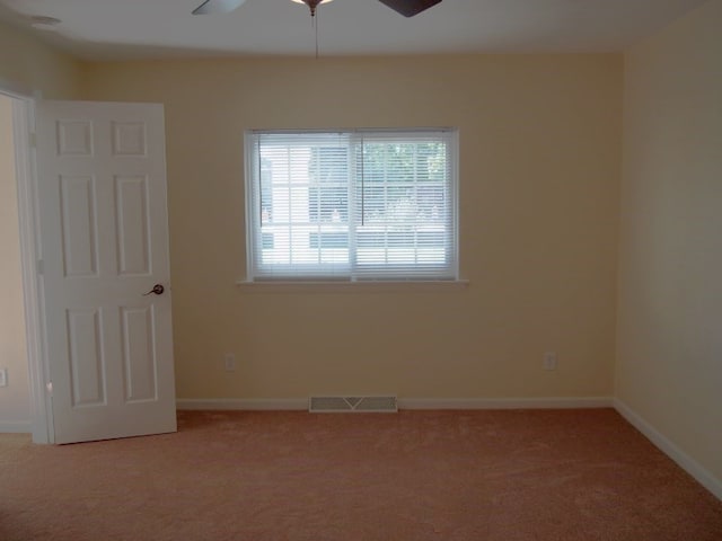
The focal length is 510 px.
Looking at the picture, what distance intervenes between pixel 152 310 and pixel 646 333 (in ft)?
10.4

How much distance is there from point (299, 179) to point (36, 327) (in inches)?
76.5

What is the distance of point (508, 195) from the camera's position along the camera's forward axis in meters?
3.60

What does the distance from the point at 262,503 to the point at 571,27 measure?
3.14 meters

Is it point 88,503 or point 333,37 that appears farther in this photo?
point 333,37

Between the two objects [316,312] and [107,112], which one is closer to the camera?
[107,112]

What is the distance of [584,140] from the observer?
356cm

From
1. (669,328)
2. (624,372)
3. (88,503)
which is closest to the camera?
(88,503)

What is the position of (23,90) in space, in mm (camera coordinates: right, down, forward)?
(-1966, -1047, 2965)

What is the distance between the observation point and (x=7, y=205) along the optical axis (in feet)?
11.0

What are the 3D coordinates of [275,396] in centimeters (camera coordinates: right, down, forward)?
(-63, 93, 377)

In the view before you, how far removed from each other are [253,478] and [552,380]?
2.23 metres

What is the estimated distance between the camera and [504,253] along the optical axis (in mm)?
3643

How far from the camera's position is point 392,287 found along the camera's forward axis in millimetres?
3682

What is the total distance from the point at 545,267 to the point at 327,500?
219cm

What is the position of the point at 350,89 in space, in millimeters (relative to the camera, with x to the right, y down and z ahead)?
(-75, -1268, 3568)

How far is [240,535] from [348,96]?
9.09ft

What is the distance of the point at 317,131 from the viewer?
3.61 meters

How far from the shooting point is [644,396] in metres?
3.30

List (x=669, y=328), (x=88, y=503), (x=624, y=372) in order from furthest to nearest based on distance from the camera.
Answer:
(x=624, y=372) → (x=669, y=328) → (x=88, y=503)

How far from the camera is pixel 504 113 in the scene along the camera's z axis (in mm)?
3561

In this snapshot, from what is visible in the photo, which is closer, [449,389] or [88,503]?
[88,503]

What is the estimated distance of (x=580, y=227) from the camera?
3615mm
